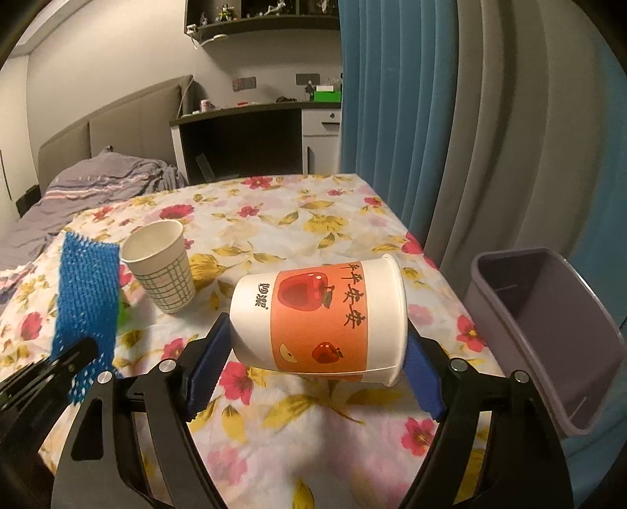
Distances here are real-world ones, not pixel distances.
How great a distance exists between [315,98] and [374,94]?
807 mm

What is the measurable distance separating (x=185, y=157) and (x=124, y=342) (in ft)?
4.219

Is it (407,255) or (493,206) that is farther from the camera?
(493,206)

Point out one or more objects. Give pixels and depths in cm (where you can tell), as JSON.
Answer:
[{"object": "orange-and-white paper cup", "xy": [319, 319], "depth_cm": 9.8}, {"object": "dark desk", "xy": [243, 137], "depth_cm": 131.9}, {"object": "grey-purple plastic bin", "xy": [549, 345]}, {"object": "bed", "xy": [98, 180]}]

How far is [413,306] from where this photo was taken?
226 millimetres

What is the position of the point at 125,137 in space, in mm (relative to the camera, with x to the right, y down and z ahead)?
(-1296, -833, 1168)

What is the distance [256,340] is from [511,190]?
17.30 inches

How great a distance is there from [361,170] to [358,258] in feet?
2.566

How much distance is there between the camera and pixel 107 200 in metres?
0.849

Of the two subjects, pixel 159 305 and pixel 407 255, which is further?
pixel 407 255

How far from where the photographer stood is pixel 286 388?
0.162 meters

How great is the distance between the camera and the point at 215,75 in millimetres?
1293

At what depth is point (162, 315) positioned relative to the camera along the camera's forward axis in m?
0.213

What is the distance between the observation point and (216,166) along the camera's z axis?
4.855 feet

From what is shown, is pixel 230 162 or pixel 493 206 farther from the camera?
pixel 230 162

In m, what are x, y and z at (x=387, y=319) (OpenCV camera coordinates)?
(0.030, 0.025, 0.091)

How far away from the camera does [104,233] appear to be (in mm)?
358

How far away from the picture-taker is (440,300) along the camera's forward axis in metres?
0.230
